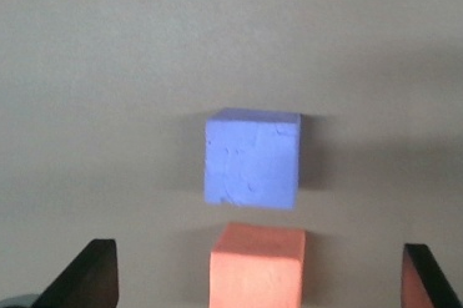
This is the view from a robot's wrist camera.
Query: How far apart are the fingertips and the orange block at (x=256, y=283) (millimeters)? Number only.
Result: 187
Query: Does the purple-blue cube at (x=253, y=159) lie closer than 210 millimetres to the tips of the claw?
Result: yes
